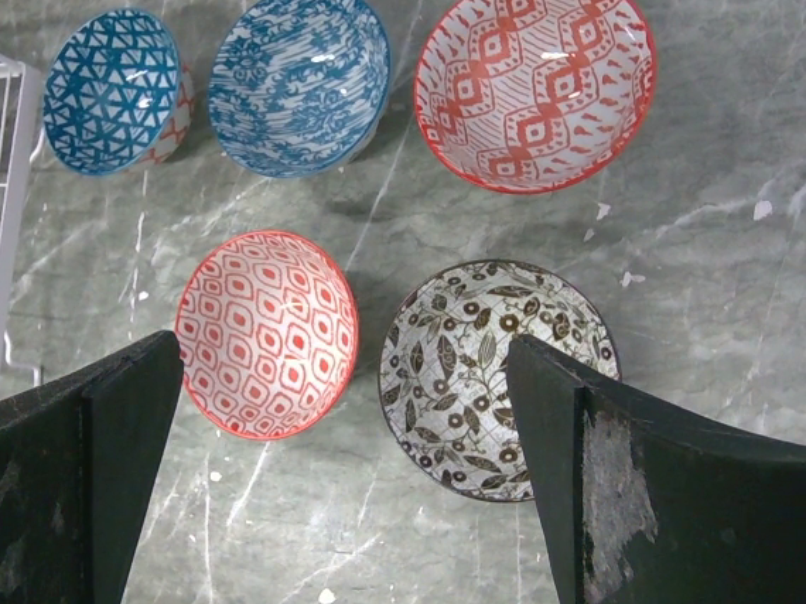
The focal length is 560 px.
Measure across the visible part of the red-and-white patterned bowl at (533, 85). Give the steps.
True size ≈ 11.7 cm
Edges: (415, 80), (655, 80)
Apparent size = 655 - 415 = 240 px
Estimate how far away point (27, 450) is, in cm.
7.9
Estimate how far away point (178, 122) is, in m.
0.364
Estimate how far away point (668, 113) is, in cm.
30.9
